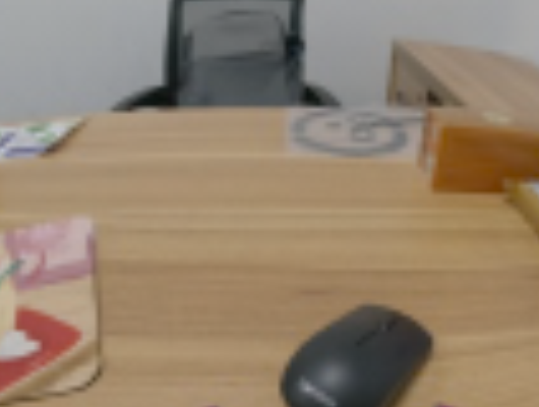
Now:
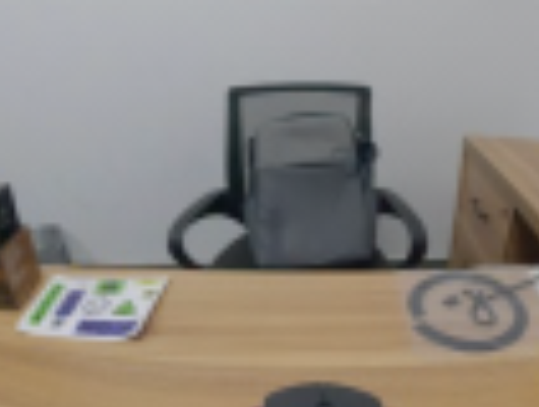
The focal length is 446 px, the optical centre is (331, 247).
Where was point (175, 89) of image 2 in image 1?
[126, 3]
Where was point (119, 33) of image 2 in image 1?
out of view
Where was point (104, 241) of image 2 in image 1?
hidden
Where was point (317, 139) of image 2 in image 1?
[249, 34]
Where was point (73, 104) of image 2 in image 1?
[32, 22]
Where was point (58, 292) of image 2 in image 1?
out of view
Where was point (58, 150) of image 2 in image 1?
[16, 67]
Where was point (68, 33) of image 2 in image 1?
out of view
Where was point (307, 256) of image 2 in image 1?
hidden
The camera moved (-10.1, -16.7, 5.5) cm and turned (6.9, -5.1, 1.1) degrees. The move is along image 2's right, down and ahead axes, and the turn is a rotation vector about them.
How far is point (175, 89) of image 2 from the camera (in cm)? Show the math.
Match in image 1: (126, 3)
Lens distortion: too large to triangulate
Depth by eye ≈ 155.7 cm
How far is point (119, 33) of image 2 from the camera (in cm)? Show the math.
Match in image 1: out of view, so can't triangulate
Depth by eye ≈ 143.0 cm
